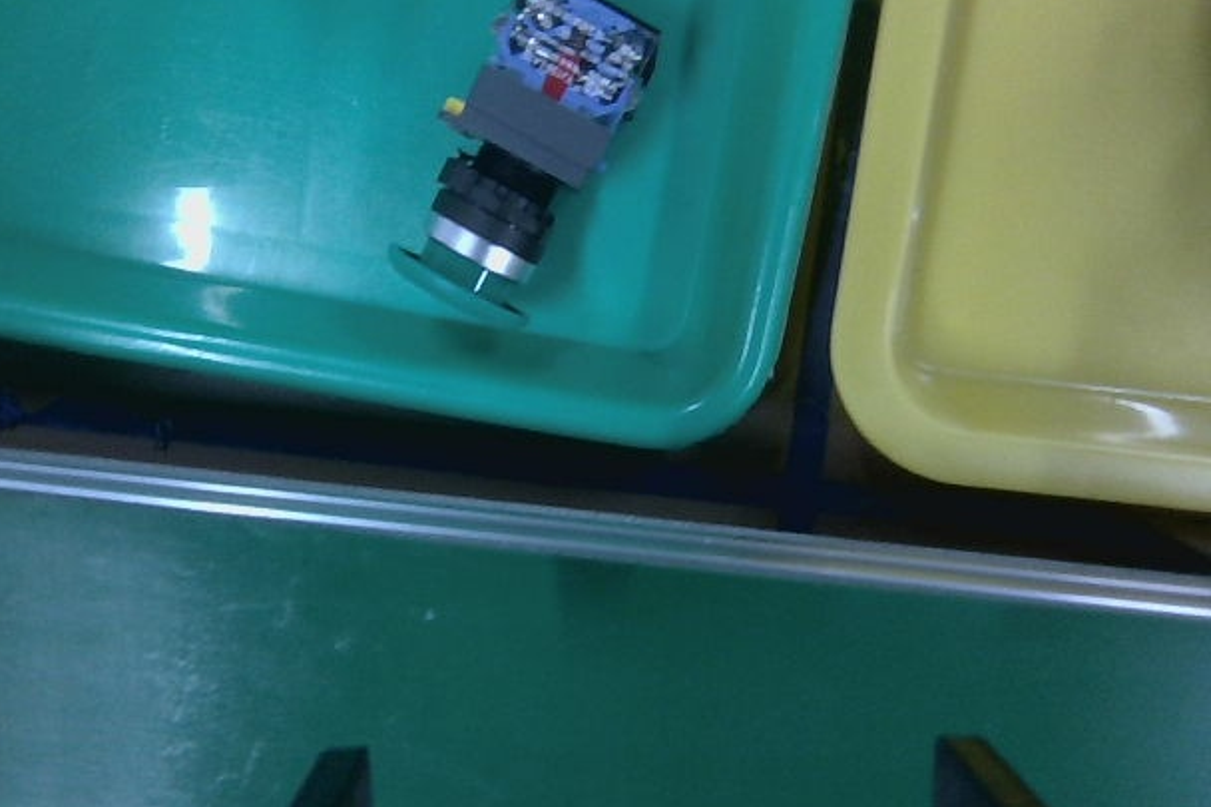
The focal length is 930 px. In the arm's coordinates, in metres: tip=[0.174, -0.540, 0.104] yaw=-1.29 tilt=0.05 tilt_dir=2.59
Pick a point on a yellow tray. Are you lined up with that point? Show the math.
Yellow tray: pixel (1022, 313)
Spot straight below the gripper: (640, 670)
Error right in the picture ≈ 0.102 m
Error up in the picture ≈ 0.074 m
Picture right, in the arm's axes = (cos(yaw), sin(yaw)) = (cos(-1.29), sin(-1.29)) = (0.277, -0.961)
Picture up, in the arm's axes = (-sin(yaw), cos(yaw)) = (0.961, 0.277)
Move = error right × picture right + error up × picture up = 0.102 × (0.277, -0.961) + 0.074 × (0.961, 0.277) = (0.099, -0.078) m
Goal = tip + move = (0.174, -0.540) + (0.099, -0.078) = (0.273, -0.618) m
Length of the move = √(0.099² + (-0.078)²) = 0.126 m
Lined up (within 0.02 m)? 0.126 ≥ 0.02, so no
